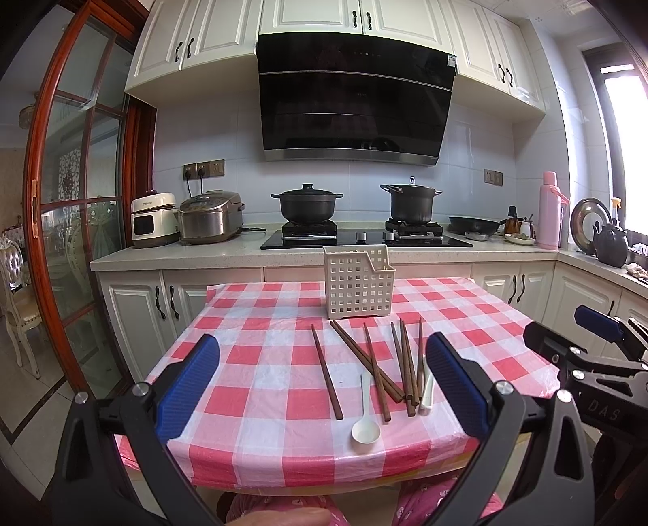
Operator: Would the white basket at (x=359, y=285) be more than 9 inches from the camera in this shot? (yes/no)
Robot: Yes
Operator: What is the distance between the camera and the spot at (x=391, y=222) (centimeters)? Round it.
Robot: Approx. 107 centimeters
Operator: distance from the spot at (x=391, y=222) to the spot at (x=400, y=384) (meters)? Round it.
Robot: Approx. 0.86 meters
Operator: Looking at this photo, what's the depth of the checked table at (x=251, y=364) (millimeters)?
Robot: Approx. 376 millimeters
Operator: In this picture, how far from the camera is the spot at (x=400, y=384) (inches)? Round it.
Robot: Approx. 13 inches
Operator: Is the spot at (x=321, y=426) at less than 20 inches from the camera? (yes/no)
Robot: Yes
